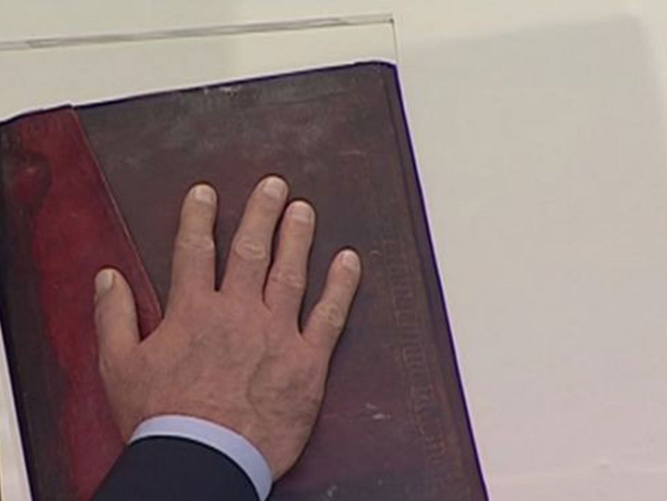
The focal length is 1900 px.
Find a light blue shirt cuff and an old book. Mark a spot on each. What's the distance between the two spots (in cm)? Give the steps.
Light blue shirt cuff: pixel (211, 440), depth ≈ 114.8 cm
Old book: pixel (130, 226), depth ≈ 122.8 cm
Difference in the image plane ≈ 14.4 cm
Depth difference = 122.8 - 114.8 = 8.0 cm
Straight-line distance = √(difference in the image plane² + depth difference²) = √(14.4² + 8.0²) = 16.5 cm
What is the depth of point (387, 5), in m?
1.615
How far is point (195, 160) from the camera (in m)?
1.233
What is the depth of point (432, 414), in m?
1.198
